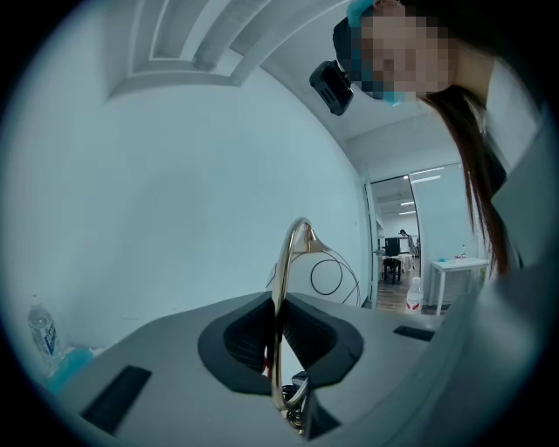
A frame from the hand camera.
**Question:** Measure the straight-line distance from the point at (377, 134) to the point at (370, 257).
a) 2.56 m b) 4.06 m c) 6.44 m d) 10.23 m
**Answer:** a

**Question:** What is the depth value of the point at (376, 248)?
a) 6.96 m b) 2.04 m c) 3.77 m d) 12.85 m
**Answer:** b

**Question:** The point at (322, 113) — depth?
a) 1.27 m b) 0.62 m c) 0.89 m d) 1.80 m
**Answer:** d

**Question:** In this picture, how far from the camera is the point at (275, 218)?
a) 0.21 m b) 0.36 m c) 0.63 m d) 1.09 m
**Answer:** c

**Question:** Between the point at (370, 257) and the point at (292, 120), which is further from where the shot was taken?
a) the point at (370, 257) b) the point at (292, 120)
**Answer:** a

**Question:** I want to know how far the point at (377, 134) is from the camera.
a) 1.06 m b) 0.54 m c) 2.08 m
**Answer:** c

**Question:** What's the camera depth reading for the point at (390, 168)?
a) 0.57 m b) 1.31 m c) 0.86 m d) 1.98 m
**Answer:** d

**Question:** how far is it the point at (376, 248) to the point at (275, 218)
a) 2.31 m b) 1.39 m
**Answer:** a

